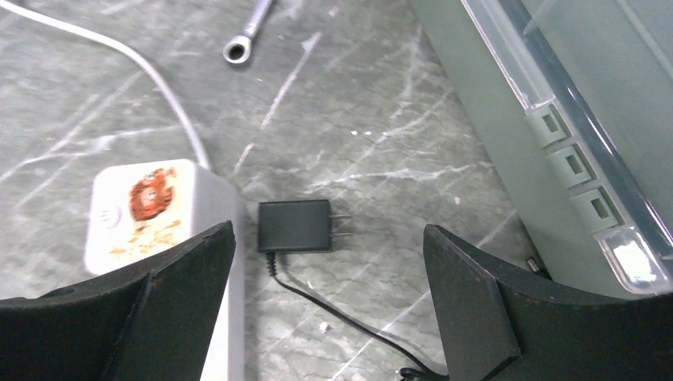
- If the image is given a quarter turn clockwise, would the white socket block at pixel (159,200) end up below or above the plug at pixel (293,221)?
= above
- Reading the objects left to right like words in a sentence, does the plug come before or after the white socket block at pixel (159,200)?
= after
